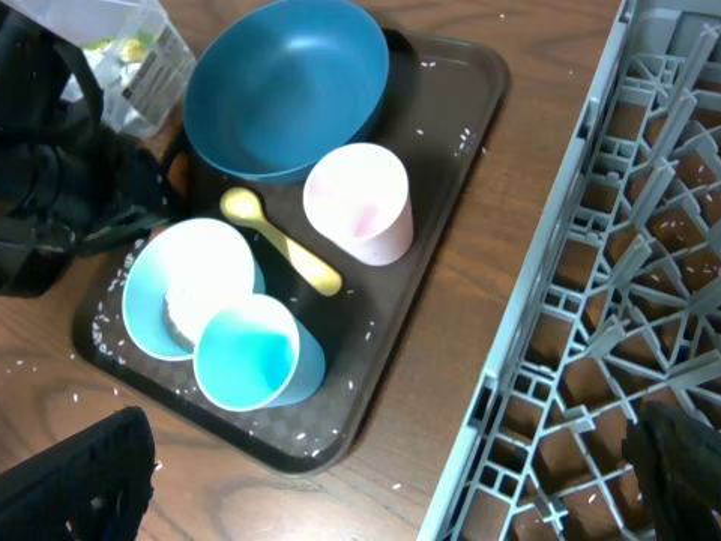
the black tray seen at (449, 72) left or right of hand:
right
fingertips to the black tray seen at (449, 72) along approach axis:
16.8 in
Image vertical correction to aim the fingers at the black tray seen at (449, 72):
up
